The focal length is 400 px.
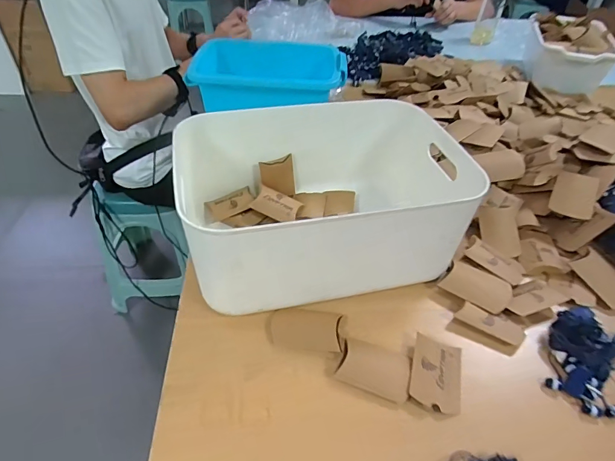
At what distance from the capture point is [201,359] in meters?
0.464

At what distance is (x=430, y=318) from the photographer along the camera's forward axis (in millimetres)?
526

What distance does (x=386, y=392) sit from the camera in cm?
43.9

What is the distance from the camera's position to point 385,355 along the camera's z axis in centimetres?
47.5

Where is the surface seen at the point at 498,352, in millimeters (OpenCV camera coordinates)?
(234, 150, 489)

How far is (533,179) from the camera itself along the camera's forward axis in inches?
26.14

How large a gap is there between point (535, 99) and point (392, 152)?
60.0 cm

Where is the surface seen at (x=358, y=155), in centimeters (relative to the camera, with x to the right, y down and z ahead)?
(9.1, -13.4, 70.9)

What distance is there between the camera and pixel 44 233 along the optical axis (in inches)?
68.67

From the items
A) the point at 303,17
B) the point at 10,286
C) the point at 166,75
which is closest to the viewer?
the point at 166,75

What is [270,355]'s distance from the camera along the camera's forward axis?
1.556 feet

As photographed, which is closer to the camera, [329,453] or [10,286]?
[329,453]

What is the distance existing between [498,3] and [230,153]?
50.19 inches

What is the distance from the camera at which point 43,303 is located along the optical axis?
57.33 inches

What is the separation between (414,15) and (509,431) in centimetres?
158.3

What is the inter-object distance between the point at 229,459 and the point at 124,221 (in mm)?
979

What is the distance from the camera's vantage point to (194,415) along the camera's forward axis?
418 mm

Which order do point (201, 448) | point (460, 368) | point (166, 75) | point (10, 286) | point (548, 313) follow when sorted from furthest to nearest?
point (10, 286)
point (166, 75)
point (548, 313)
point (460, 368)
point (201, 448)

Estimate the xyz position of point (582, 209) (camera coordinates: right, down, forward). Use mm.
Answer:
(428, -33, 621)

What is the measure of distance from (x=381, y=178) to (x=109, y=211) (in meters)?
0.867

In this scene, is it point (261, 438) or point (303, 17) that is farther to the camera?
point (303, 17)

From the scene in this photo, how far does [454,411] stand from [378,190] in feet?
1.252
